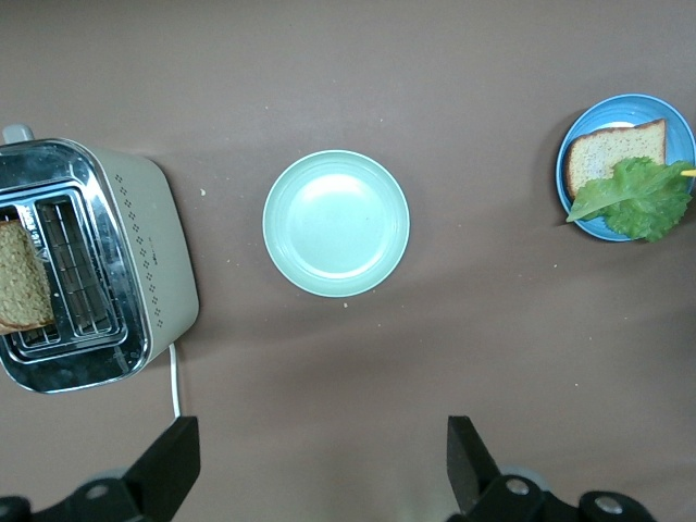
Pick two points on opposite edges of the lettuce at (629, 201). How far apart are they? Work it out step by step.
Real size ≈ 10.5 cm
Opposite edges: (624, 234), (638, 157)
Apparent size = √((638 − 624)² + (234 − 157)²) = 78 px
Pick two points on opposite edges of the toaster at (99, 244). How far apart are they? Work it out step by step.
Real size ≈ 24.0 cm
Opposite edges: (99, 148), (99, 384)
Apparent size = 384 − 148 = 236 px
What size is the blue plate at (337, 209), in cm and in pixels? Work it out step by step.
Real size ≈ 19.9 cm
Opposite edges: (284, 172), (388, 276)
Apparent size = √((388 − 284)² + (276 − 172)²) = 147 px
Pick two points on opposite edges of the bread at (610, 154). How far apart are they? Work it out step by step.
Real size ≈ 14.7 cm
Opposite edges: (565, 172), (666, 133)
Apparent size = √((666 − 565)² + (172 − 133)²) = 108 px
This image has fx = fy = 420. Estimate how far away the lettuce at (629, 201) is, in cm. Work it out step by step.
Depth = focal length × real size / apparent size = 420 × 10.5 / 78 = 56.5 cm
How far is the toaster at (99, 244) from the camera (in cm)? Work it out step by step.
Depth = focal length × real size / apparent size = 420 × 24.0 / 236 = 42.7 cm
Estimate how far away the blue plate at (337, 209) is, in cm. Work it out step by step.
Depth = focal length × real size / apparent size = 420 × 19.9 / 147 = 56.9 cm
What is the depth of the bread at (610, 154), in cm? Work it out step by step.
Depth = focal length × real size / apparent size = 420 × 14.7 / 108 = 57.2 cm
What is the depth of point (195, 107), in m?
0.563
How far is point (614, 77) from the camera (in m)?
0.582
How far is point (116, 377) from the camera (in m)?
0.431
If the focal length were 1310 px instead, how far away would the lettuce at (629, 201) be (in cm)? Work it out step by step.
Depth = focal length × real size / apparent size = 1310 × 10.5 / 78 = 176.3 cm
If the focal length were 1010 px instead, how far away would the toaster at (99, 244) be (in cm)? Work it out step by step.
Depth = focal length × real size / apparent size = 1010 × 24.0 / 236 = 102.7 cm
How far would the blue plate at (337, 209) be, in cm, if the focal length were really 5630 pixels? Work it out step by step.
Depth = focal length × real size / apparent size = 5630 × 19.9 / 147 = 762.2 cm
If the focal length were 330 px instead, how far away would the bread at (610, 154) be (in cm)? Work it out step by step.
Depth = focal length × real size / apparent size = 330 × 14.7 / 108 = 44.9 cm
